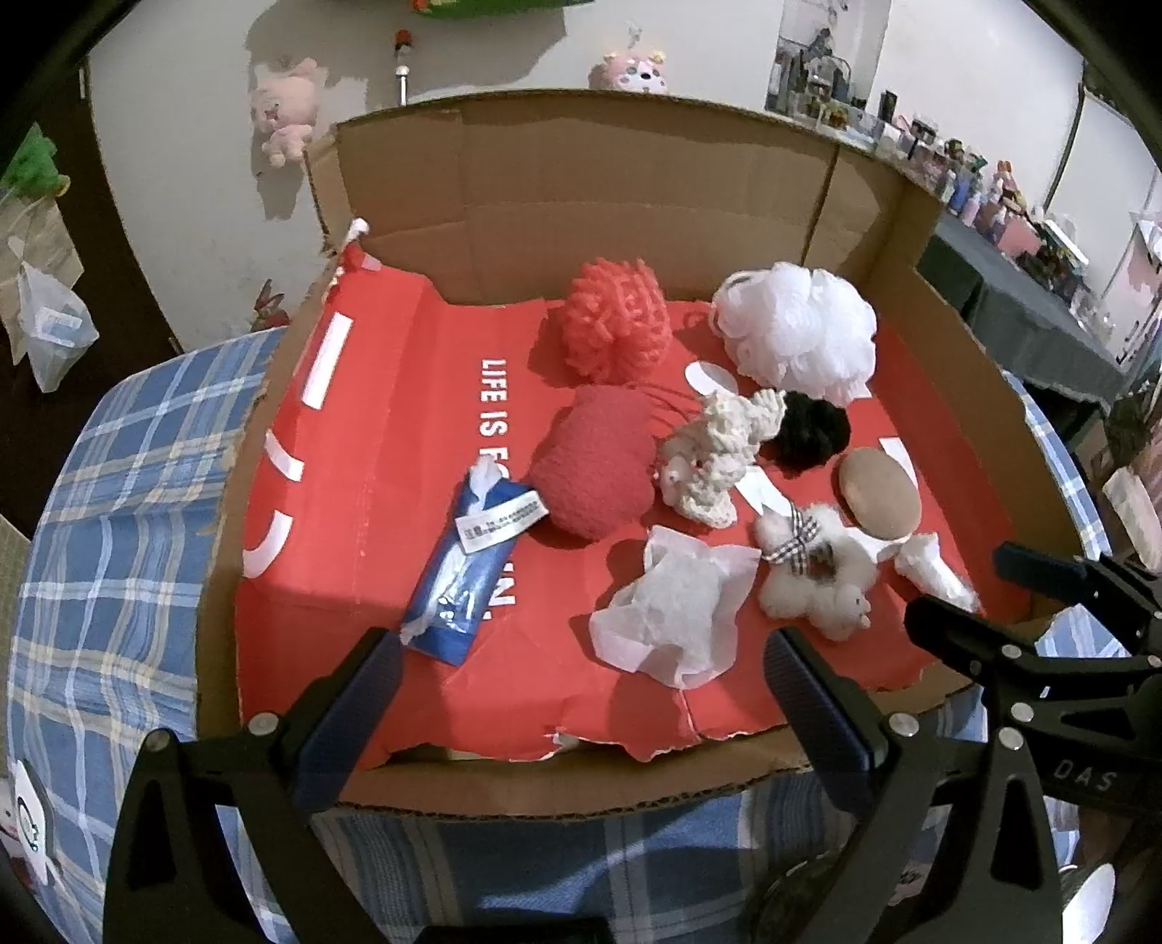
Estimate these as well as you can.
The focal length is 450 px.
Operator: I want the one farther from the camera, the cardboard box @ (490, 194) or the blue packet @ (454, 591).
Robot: cardboard box
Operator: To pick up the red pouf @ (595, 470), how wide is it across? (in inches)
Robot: 2
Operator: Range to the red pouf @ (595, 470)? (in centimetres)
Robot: 16
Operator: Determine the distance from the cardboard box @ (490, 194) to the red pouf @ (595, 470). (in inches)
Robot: 7
